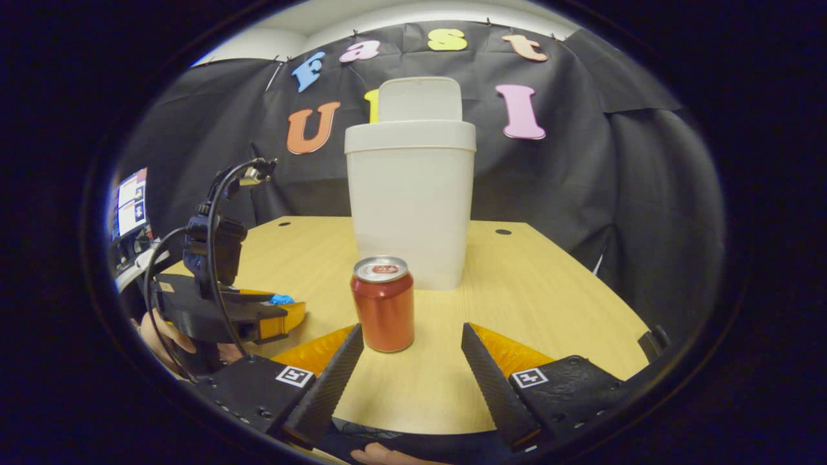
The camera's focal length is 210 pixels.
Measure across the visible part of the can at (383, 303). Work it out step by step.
Physical size ≈ 5.7 cm
Opposite edges: (355, 304), (413, 303)
Size in pixels = √((413 − 355)² + (304 − 303)²) = 58 px
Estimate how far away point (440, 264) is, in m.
0.336
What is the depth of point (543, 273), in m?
0.380
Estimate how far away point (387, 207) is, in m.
0.306
